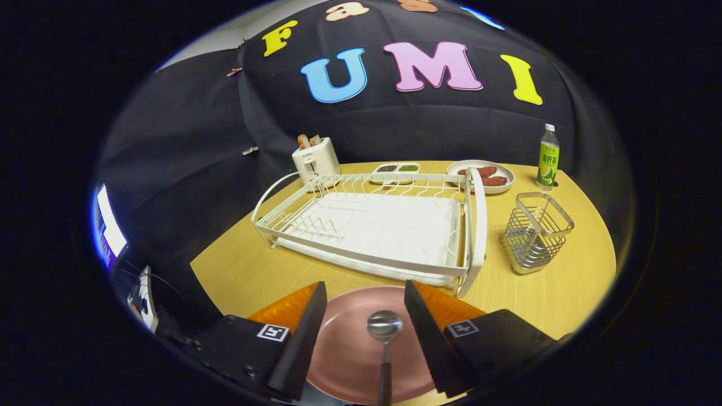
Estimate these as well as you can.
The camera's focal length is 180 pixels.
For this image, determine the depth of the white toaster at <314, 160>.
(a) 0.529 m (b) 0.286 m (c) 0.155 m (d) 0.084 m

a

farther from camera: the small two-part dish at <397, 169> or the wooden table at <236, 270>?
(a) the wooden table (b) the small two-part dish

b

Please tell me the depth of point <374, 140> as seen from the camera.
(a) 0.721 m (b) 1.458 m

a

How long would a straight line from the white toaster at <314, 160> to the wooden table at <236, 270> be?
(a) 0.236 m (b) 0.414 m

b

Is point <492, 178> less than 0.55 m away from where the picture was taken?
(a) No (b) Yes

b

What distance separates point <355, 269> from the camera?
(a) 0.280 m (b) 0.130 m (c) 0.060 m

a

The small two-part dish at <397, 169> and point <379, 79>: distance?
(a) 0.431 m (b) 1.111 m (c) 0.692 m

a

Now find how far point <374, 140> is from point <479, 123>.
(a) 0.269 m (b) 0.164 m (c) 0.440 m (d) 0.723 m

c

